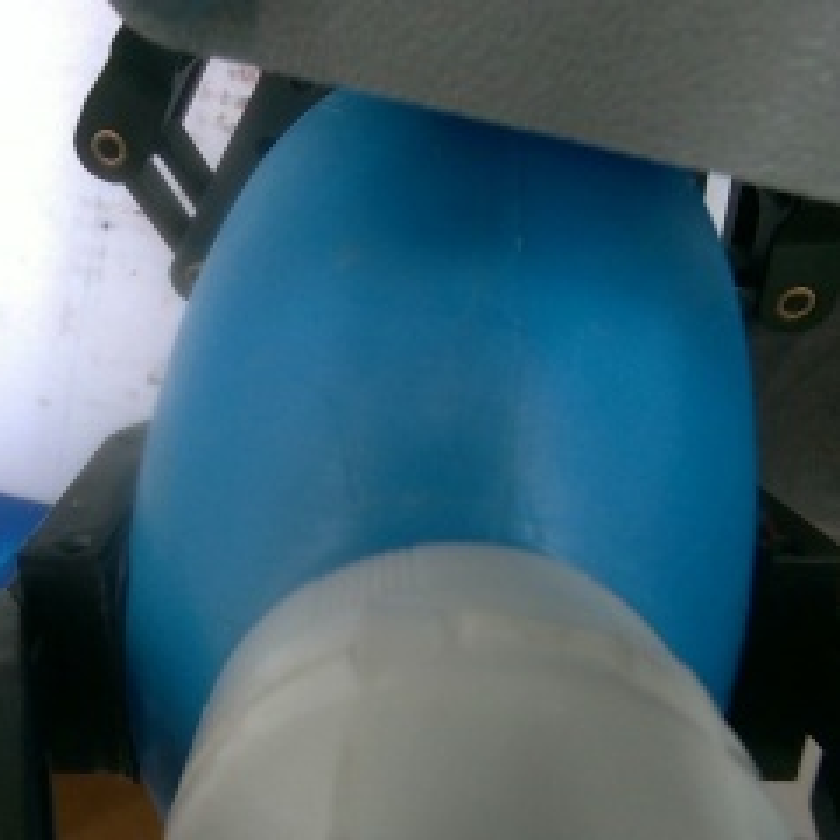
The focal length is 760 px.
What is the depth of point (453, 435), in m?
0.06
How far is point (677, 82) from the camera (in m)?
0.05
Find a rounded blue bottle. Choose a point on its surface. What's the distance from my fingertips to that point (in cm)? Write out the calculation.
Where the fingertips would meet: pixel (384, 471), depth ≈ 11.4 cm
Rounded blue bottle: pixel (460, 376), depth ≈ 6.4 cm
Ahead = object depth - fingertip depth = 6.4 - 11.4 = -5.0 cm
Right of the fingertips ≈ 0.2 cm
Down from the fingertips ≈ -1.1 cm
Total distance = √(ahead² + right² + down²) = √((-5.0)² + 0.2² + (-1.1)²) = 5.1 cm
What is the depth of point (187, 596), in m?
0.07
